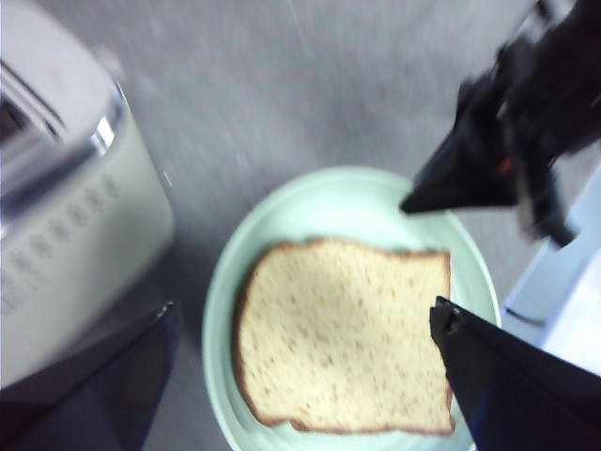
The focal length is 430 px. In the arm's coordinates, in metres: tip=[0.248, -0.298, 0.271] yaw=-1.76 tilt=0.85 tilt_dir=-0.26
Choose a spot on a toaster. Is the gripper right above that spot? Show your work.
Toaster: at (86, 220)
Spot straight below the gripper: (283, 402)
Offset right in the image: about -0.131 m
Offset up in the image: about 0.094 m
Image right, in the arm's axes = (cos(yaw), sin(yaw)) = (cos(-1.76), sin(-1.76)) = (-0.188, -0.982)
Image up, in the arm's axes = (-sin(yaw), cos(yaw)) = (0.982, -0.188)
Move = offset right * image right + offset up * image up = -0.131 * (-0.188, -0.982) + 0.094 * (0.982, -0.188) = (0.117, 0.111) m
New position = tip + move = (0.248, -0.298) + (0.117, 0.111) = (0.365, -0.187) m
Length of the move = sqrt(0.117^2 + 0.111^2) = 0.161 m
Lined up (within 0.02 m)? 0.161 >= 0.02, so no
